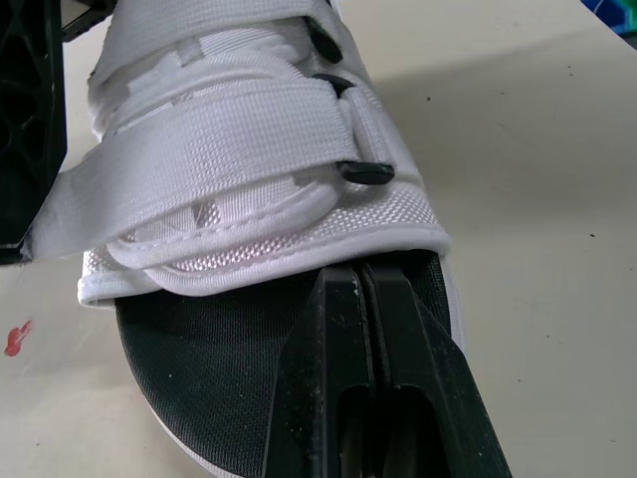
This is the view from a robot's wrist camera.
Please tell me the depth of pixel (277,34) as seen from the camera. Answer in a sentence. From the viewpoint of this photo, pixel (277,34) is 4.0 inches away.
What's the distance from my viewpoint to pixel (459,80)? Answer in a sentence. The depth at pixel (459,80) is 7.4 inches.
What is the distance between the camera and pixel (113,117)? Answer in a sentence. Pixel (113,117) appears at a camera distance of 3.8 inches.
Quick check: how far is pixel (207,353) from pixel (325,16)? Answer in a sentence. The real-world distance between pixel (207,353) and pixel (325,16) is approximately 3.8 inches.
